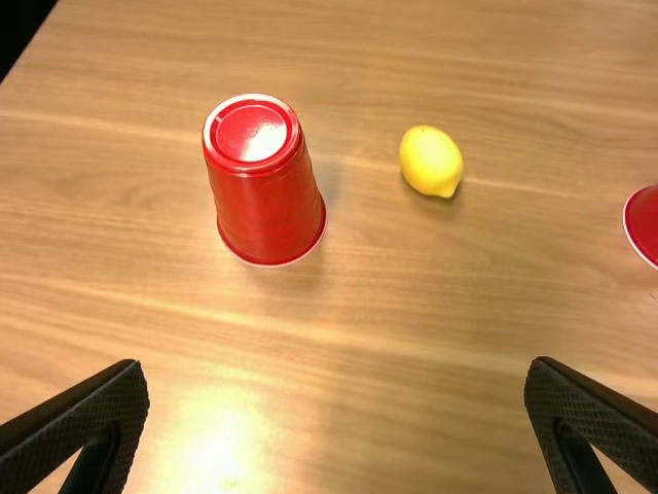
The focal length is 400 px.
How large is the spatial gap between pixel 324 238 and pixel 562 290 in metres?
0.20

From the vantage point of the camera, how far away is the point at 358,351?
304mm

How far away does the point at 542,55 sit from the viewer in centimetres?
44.0

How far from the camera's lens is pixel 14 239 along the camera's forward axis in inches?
13.21

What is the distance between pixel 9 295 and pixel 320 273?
0.25m

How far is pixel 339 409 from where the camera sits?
11.30 inches

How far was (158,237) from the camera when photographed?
34.0 centimetres

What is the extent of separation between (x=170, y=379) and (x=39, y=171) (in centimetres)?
23.4

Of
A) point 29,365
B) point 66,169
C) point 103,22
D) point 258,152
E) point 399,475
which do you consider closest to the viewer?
point 258,152

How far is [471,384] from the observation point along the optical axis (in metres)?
0.30

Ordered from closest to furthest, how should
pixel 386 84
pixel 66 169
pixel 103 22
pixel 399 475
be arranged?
pixel 399 475
pixel 66 169
pixel 386 84
pixel 103 22

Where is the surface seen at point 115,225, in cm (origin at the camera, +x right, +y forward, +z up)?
(-18.6, 34.3, 1.7)

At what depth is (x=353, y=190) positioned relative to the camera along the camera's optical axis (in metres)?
0.36

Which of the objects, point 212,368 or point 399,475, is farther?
point 212,368

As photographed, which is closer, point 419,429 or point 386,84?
point 419,429

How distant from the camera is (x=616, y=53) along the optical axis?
445mm

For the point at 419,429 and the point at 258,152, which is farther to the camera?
the point at 419,429

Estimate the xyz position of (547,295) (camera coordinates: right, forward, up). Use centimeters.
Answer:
(17.5, 32.6, -4.1)

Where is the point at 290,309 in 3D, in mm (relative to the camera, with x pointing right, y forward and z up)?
(-33, 317, -50)

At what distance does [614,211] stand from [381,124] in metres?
0.23

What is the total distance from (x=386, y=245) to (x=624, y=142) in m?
0.27

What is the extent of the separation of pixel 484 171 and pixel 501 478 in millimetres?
252

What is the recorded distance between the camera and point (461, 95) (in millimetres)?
413
